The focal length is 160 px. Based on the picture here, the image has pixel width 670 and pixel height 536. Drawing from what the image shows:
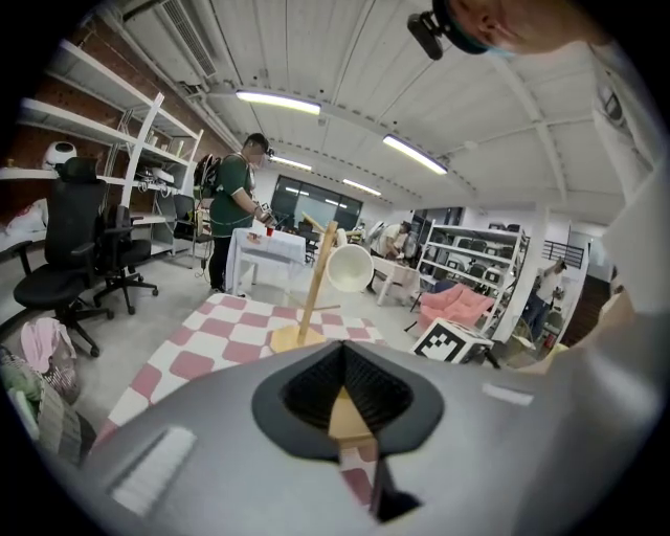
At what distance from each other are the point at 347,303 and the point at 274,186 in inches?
179.50

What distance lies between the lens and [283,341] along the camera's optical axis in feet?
1.23

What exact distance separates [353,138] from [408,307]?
3464 mm

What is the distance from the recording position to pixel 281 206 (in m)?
4.91

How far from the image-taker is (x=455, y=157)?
1.92 meters

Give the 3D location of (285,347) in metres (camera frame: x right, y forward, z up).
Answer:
(-0.128, 0.360, -0.204)

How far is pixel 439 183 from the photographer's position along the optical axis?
2.96 meters

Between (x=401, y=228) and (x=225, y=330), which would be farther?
(x=401, y=228)

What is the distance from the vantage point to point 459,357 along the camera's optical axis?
13.6cm

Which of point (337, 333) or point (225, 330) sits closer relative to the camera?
point (225, 330)

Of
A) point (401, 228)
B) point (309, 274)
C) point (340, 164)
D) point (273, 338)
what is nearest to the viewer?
point (273, 338)

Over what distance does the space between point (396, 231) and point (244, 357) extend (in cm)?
284.6

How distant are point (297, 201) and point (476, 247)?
16.101 feet

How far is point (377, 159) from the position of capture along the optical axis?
3.02 meters

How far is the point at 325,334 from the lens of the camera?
47.7 cm

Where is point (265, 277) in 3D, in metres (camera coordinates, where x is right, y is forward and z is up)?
(-1.076, 2.266, -0.181)

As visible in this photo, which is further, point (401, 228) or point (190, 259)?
point (401, 228)

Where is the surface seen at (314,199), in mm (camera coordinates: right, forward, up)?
(-714, 4886, 2171)

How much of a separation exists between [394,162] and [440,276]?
2.77 meters

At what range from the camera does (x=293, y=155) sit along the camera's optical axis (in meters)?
3.64

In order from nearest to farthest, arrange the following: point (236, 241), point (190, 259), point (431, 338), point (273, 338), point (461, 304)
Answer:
point (431, 338) < point (273, 338) < point (236, 241) < point (461, 304) < point (190, 259)

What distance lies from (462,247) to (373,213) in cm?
315.1

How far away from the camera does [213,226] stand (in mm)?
1170
